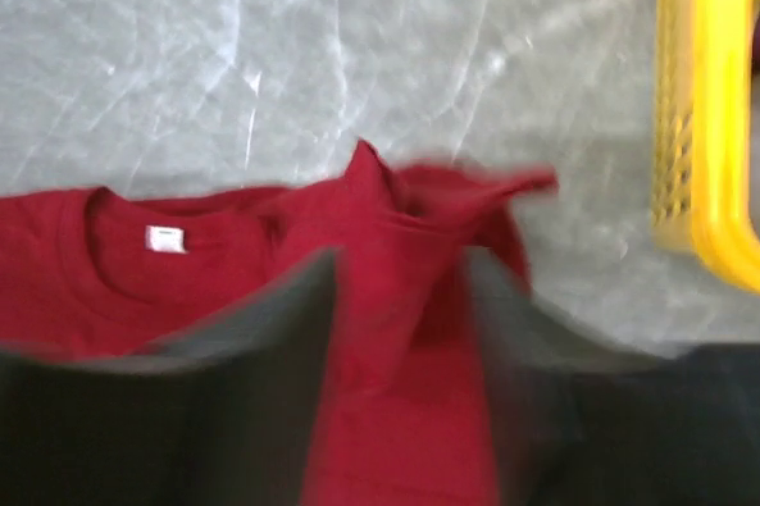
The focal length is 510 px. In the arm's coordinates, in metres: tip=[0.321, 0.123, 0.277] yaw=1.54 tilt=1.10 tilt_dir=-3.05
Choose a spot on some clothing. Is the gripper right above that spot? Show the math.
Clothing: pixel (403, 434)
Spot straight below the gripper: (497, 290)
Offset right in the picture ≈ -0.075 m
Offset up in the picture ≈ -0.110 m
Picture right, in the arm's axes = (cos(yaw), sin(yaw)) = (cos(1.54), sin(1.54)) = (0.031, 1.000)
Picture up, in the arm's axes = (-sin(yaw), cos(yaw)) = (-1.000, 0.031)
Move = offset right * picture right + offset up * picture up = -0.075 * (0.031, 1.000) + (-0.110) * (-1.000, 0.031) = (0.108, -0.078) m
Target = tip + move = (0.321, 0.123) + (0.108, -0.078) = (0.429, 0.045) m
Length of the move = sqrt(0.108^2 + (-0.078)^2) = 0.133 m
Lined up (within 0.02 m)? 0.133 >= 0.02, so no
